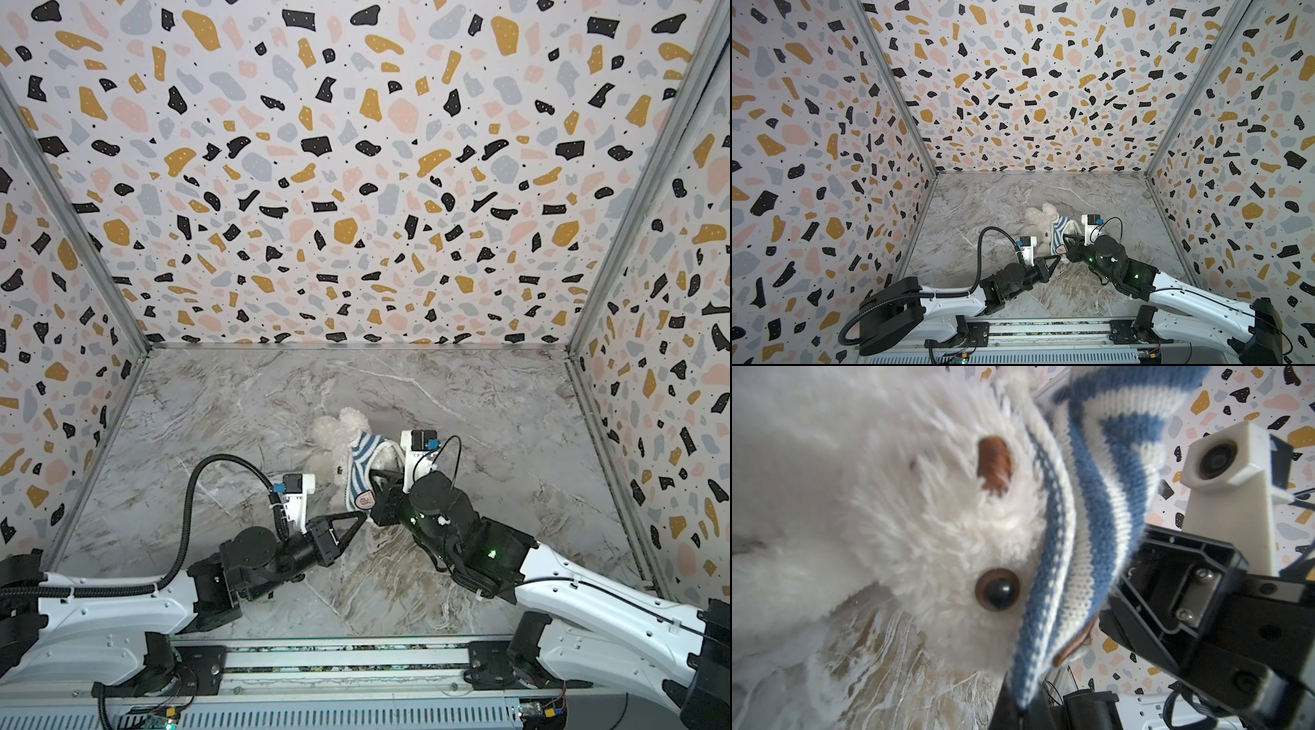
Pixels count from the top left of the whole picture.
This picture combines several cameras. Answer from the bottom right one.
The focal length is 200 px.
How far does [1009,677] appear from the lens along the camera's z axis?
0.070 meters

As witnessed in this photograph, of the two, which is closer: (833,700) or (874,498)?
(874,498)

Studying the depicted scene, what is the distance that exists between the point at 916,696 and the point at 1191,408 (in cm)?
91.0

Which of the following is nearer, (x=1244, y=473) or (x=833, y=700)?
(x=1244, y=473)

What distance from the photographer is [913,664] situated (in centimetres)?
23.4

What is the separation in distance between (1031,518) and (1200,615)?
0.096 m

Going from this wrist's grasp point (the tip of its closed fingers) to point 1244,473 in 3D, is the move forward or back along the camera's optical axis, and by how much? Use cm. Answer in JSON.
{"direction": "forward", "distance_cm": 2.0}

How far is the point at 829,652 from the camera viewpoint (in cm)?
17.6

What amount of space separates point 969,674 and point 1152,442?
0.325 metres

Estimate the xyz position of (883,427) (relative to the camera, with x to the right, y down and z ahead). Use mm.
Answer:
(-40, -36, 60)

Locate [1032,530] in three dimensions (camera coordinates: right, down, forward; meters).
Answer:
(0.004, -0.008, 0.061)

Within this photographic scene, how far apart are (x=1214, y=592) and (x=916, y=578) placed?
5.09 inches

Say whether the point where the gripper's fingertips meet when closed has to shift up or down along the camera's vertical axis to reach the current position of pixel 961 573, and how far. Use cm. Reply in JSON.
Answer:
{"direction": "up", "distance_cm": 4.6}

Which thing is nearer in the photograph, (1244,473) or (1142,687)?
(1244,473)

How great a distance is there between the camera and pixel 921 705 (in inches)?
8.79

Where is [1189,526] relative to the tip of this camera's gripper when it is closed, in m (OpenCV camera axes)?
(0.118, -0.071, 0.046)

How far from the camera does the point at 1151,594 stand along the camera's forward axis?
4.40 inches

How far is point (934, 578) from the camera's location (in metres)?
0.063

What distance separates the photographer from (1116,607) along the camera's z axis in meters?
0.102

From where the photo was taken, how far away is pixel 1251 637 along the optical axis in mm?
88

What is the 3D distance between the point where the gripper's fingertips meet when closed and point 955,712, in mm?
221

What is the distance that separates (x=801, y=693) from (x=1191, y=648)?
10.07 inches

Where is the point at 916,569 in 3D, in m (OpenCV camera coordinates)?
(-0.033, 0.004, 0.065)

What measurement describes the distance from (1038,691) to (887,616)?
221 millimetres

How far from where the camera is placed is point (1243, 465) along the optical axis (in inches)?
4.45

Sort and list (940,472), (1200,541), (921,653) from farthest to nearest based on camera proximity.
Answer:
1. (921,653)
2. (1200,541)
3. (940,472)

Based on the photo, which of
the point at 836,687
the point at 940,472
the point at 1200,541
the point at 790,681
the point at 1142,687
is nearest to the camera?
the point at 940,472
